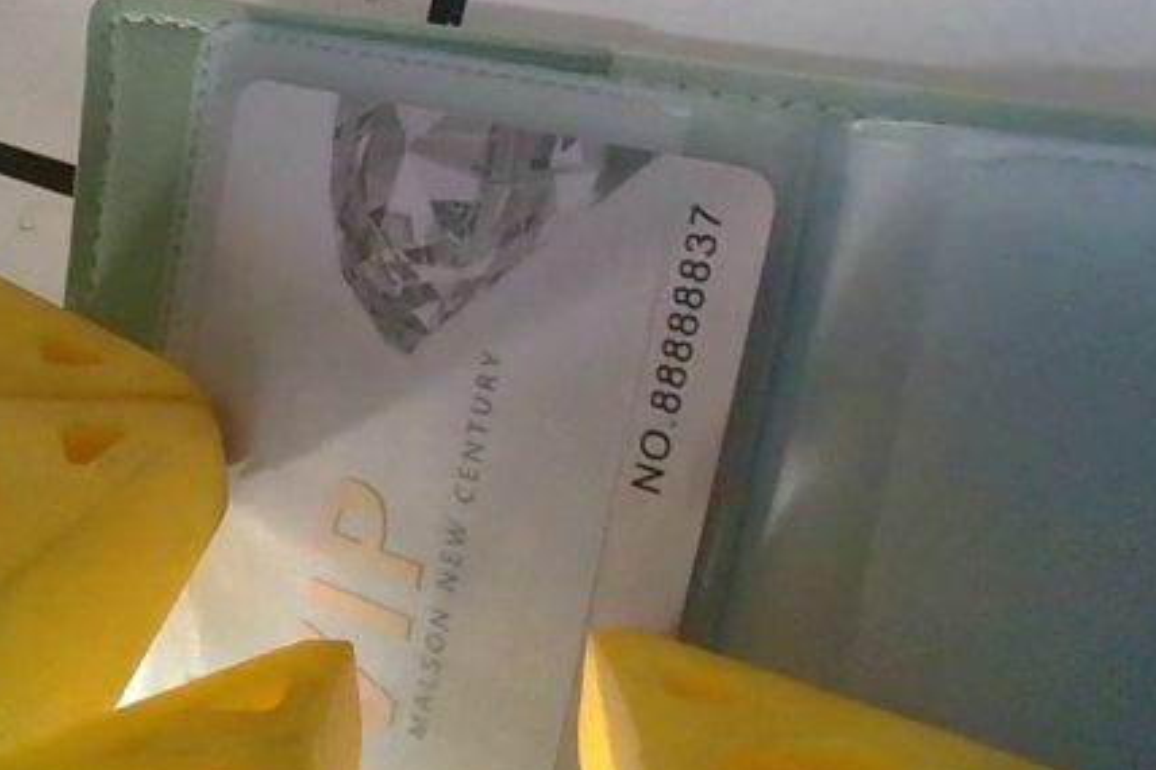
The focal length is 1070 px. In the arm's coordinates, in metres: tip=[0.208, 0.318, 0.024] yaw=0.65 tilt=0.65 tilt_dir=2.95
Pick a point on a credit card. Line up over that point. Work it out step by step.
Credit card: at (503, 455)
Where the gripper would land: (500, 673)
Offset right in the image ≈ 0.002 m
Offset up in the image ≈ 0.020 m
Image right, in the arm's axes = (cos(yaw), sin(yaw)) = (cos(0.65), sin(0.65)) = (0.796, 0.605)
Image up, in the arm's axes = (-sin(yaw), cos(yaw)) = (-0.605, 0.796)
Move = offset right * image right + offset up * image up = 0.002 * (0.796, 0.605) + 0.020 * (-0.605, 0.796) = (-0.011, 0.017) m
Goal = tip + move = (0.208, 0.318) + (-0.011, 0.017) = (0.197, 0.335) m
Distance to move = sqrt((-0.011)^2 + 0.017^2) = 0.02025 m
Already lined up (within 0.02 m)? 0.02025 >= 0.02, so no
